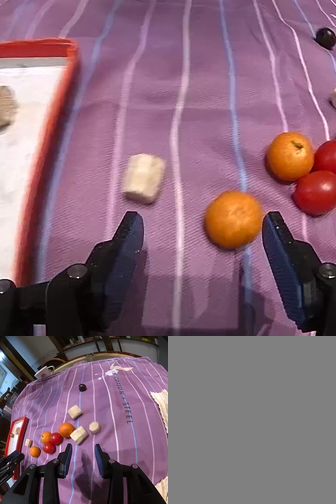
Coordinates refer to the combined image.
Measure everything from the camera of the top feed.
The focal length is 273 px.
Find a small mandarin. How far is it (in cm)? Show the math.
Location: (233, 219)
Opposite edges: (211, 242), (255, 198)
Size in pixels = sqrt((255 - 211)**2 + (242 - 198)**2) = 62 px
Real size ~ 3.6 cm
Distance = focal length * real size / size in pixels = 273 * 3.6 / 62 = 15.9 cm
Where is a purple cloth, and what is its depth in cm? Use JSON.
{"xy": [187, 79], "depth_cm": 22.6}
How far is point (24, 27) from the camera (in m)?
0.23
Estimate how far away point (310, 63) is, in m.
0.27
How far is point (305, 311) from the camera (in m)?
0.06
